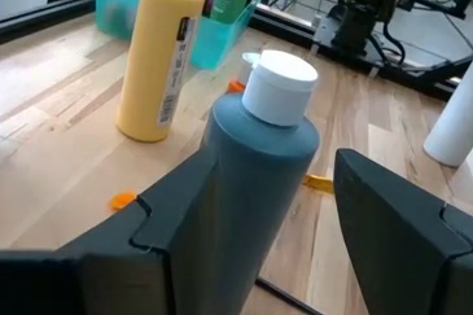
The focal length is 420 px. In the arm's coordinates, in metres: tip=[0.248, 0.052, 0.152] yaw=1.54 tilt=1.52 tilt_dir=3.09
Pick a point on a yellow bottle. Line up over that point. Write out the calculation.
Yellow bottle: pixel (170, 5)
Going straight down, the gripper lands: below the image
Error right in the image: about -0.062 m
Error up in the image: about 0.239 m
Image right, in the arm's axes = (cos(yaw), sin(yaw)) = (cos(1.54), sin(1.54)) = (0.031, 1.000)
Image up, in the arm's axes = (-sin(yaw), cos(yaw)) = (-1.000, 0.031)
Move = error right * image right + error up * image up = -0.062 * (0.031, 1.000) + 0.239 * (-1.000, 0.031) = (-0.241, -0.055) m
Target = tip + move = (0.248, 0.052) + (-0.241, -0.055) = (0.007, -0.003) m
Distance to move = sqrt((-0.241)^2 + (-0.055)^2) = 0.247 m
Already lined up (within 0.02 m)? 0.247 >= 0.02, so no
